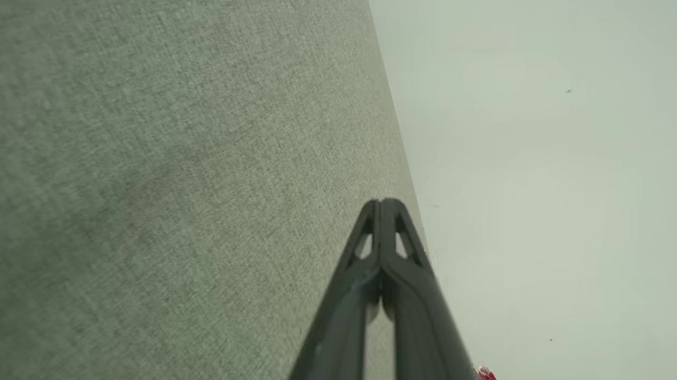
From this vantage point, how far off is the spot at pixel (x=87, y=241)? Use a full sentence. The spot at pixel (x=87, y=241) lies at roughly 108mm from the camera.
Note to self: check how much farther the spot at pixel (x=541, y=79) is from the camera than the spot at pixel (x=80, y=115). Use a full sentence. Behind the spot at pixel (x=80, y=115), at a greater camera distance, sits the spot at pixel (x=541, y=79), by 281mm.
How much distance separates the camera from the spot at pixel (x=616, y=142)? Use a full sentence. The photo places the spot at pixel (x=616, y=142) at a depth of 386mm.
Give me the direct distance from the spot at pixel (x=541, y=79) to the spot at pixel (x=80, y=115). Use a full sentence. The actual distance between the spot at pixel (x=541, y=79) and the spot at pixel (x=80, y=115) is close to 422mm.
